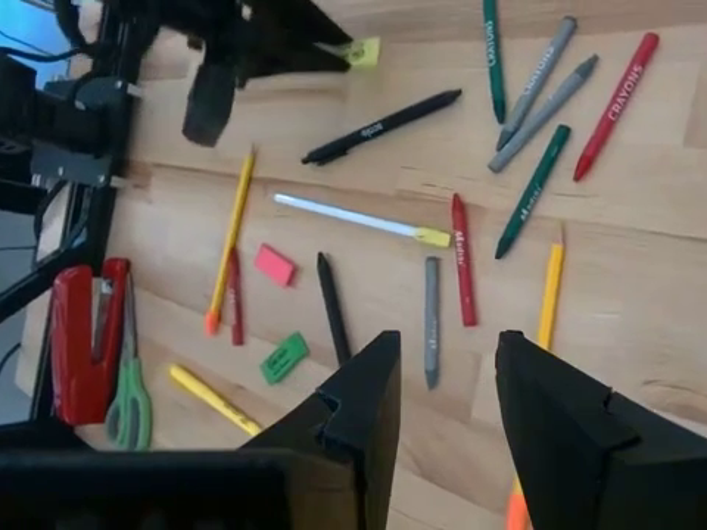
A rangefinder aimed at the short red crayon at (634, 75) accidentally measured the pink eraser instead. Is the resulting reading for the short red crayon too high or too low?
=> too high
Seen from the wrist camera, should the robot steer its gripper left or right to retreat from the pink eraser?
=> right
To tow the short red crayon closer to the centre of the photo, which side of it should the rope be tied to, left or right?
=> left
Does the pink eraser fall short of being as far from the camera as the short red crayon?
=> no
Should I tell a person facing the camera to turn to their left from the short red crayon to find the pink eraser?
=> no
